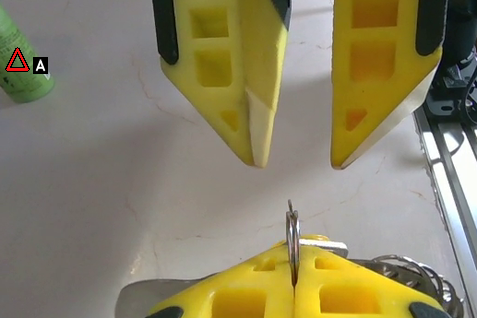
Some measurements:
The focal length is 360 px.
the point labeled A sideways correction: left by 0.297 metres
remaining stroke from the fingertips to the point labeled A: 0.310 metres
